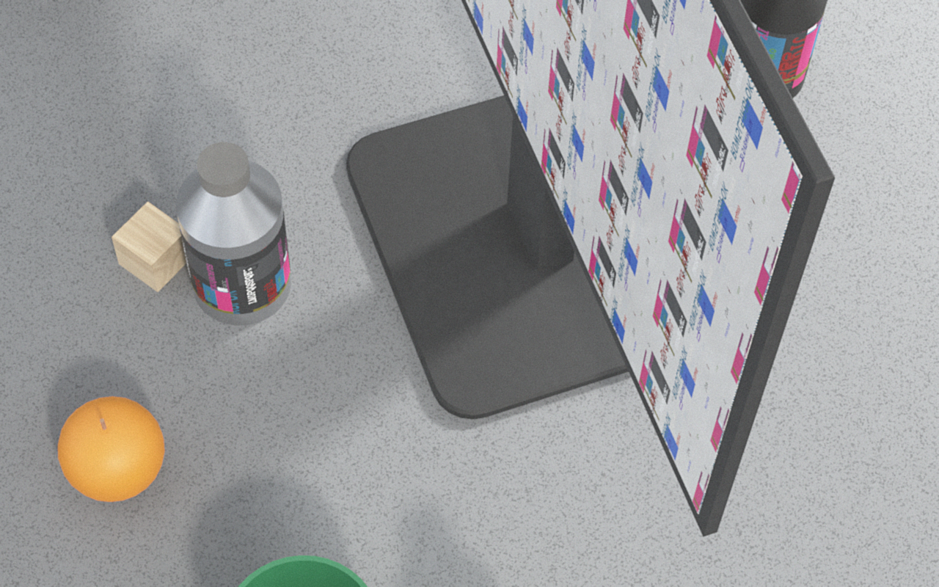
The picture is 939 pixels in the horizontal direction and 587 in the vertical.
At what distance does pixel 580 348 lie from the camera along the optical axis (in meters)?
1.235

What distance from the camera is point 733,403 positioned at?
91.1 centimetres

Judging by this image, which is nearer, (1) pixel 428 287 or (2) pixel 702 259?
(2) pixel 702 259

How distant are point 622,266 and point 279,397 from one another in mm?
293

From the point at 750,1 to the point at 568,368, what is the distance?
0.872 ft

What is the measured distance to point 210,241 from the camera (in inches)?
45.88

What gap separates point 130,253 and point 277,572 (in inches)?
10.14

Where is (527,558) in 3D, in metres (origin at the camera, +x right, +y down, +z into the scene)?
(0.034, 0.158, 1.176)

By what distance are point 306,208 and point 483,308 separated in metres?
0.141

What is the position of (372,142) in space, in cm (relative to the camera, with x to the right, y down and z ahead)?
(-6.5, -10.0, 130.8)

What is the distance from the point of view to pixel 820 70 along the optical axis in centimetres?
135.7

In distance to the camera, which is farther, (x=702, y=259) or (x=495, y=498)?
(x=495, y=498)

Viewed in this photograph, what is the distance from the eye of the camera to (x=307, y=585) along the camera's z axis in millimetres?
1116

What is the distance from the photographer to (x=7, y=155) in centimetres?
130.9

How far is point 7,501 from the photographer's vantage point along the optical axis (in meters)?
1.187

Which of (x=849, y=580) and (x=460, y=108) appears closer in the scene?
(x=849, y=580)

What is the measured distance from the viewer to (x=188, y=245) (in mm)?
1187
